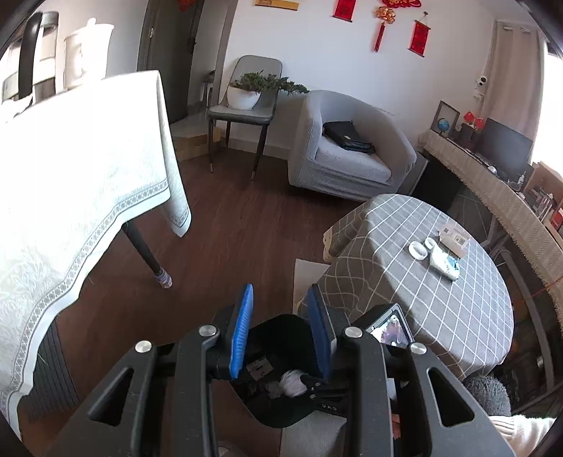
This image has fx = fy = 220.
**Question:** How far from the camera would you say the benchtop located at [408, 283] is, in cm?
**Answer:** 30.0 cm.

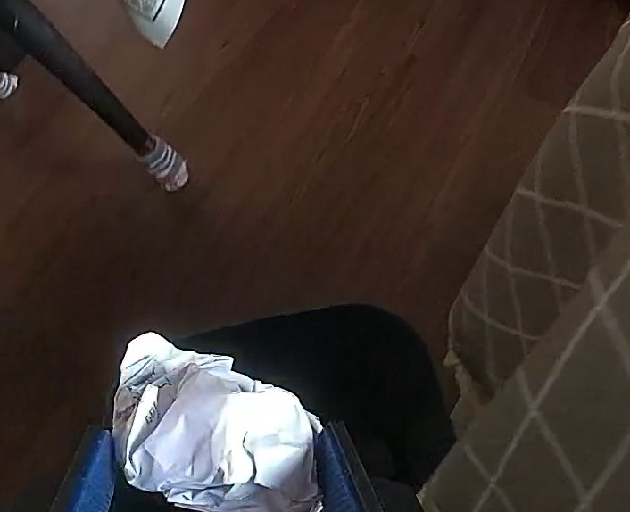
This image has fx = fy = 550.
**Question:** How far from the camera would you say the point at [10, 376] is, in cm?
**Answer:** 67.5 cm.

